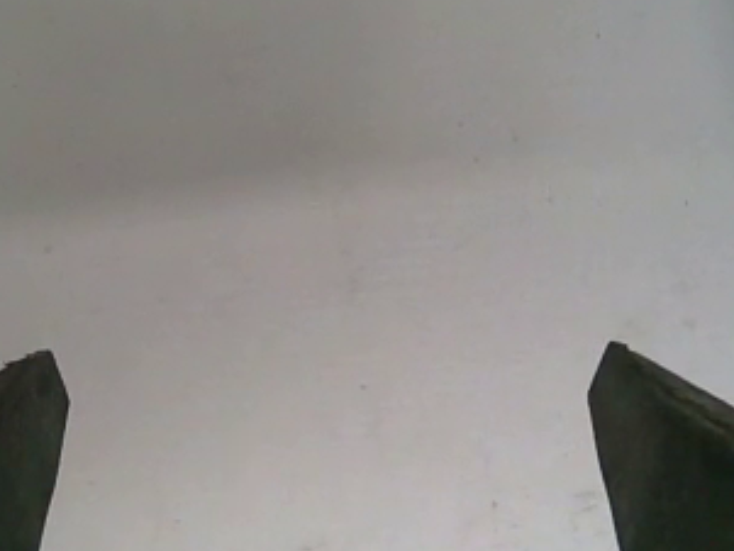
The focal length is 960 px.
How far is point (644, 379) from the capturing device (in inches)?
4.94

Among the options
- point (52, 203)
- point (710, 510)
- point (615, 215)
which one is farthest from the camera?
point (615, 215)

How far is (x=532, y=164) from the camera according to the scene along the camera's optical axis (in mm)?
303

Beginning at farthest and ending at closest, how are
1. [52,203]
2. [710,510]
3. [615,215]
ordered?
[615,215], [52,203], [710,510]

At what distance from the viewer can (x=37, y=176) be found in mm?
284

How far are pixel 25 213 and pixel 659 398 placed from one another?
0.714 ft

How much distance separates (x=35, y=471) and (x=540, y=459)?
195mm

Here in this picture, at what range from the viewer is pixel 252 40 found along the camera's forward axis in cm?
29.6

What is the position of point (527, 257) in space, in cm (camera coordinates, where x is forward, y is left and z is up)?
(30.1, -4.9, 0.6)

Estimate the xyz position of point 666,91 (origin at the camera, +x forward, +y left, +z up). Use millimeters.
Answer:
(310, -94, 58)

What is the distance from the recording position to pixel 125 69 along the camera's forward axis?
0.290m

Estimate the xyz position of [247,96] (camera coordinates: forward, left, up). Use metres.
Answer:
(0.294, 0.038, 0.056)

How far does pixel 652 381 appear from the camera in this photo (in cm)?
12.4

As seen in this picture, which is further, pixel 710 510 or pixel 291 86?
pixel 291 86

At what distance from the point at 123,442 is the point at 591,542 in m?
0.143

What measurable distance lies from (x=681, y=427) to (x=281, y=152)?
0.656 feet

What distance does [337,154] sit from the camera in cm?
29.6

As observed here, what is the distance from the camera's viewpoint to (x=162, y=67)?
291mm

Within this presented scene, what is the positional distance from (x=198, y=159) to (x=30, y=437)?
0.173 meters

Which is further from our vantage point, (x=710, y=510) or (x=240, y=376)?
(x=240, y=376)

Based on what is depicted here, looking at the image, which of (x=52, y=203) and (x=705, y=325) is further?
(x=705, y=325)

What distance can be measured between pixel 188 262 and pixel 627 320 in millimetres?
136

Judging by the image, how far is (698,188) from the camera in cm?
30.8
